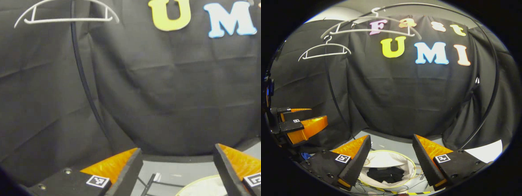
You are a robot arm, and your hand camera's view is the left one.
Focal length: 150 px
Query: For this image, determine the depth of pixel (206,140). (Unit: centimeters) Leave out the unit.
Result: 98.1
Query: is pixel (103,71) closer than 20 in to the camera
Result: no
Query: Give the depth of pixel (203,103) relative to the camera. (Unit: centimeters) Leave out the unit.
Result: 89.9
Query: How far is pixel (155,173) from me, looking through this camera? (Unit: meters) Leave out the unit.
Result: 1.033
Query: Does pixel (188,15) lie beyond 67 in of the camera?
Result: no
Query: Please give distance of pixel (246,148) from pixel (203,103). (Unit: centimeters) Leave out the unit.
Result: 70.3
